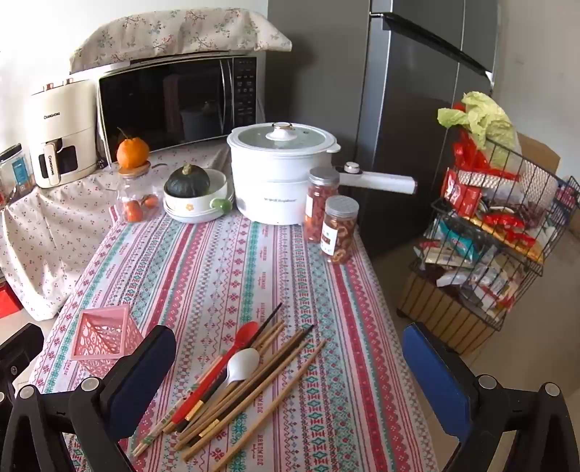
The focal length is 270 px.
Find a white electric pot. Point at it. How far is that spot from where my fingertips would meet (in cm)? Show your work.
Where the fingertips would meet: at (293, 317), depth ≈ 12.9 cm
White electric pot: at (279, 174), depth ≈ 50.9 cm
Ahead = object depth - fingertip depth = 50.9 - 12.9 = 38.0 cm
Right of the fingertips ≈ -2.3 cm
Down from the fingertips ≈ -17.2 cm
Straight-line distance = √(ahead² + right² + down²) = √(38.0² + (-2.3)² + (-17.2)²) = 41.8 cm
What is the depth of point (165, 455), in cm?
21.8
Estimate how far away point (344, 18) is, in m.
0.549
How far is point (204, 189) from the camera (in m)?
0.583
